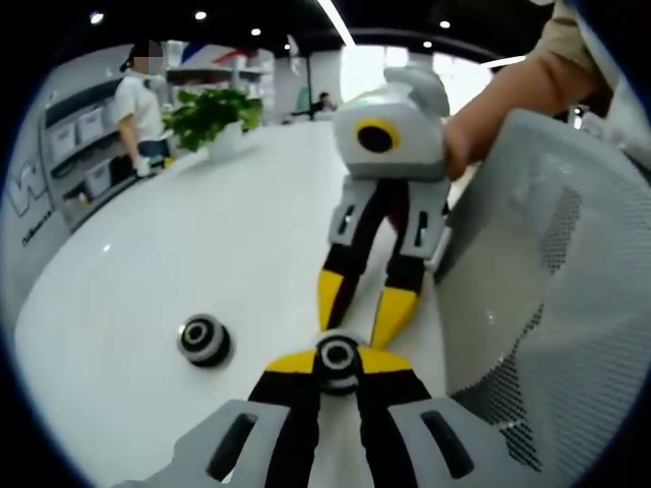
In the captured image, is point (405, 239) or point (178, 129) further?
point (178, 129)

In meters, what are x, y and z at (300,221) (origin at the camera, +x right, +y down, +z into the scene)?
(-0.042, -0.038, 0.280)

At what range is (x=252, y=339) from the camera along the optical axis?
15.1cm

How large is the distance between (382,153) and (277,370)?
5.33 inches

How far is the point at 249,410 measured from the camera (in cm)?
5.2

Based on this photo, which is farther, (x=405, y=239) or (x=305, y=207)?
(x=305, y=207)

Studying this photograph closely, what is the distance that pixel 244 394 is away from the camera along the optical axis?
114mm

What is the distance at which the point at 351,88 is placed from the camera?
3764 mm

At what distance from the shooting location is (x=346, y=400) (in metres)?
0.11

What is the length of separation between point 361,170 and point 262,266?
13.6 cm

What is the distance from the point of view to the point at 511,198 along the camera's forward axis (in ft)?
0.48

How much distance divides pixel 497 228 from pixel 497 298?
0.07 m

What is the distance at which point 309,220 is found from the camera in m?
0.28

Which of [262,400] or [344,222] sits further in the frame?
[344,222]

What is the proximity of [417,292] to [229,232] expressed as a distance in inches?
9.74

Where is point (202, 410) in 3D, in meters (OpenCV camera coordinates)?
(-0.090, 0.112, 0.100)

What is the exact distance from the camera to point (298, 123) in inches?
55.57

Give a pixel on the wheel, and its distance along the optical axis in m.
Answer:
[338, 358], 0.125 m
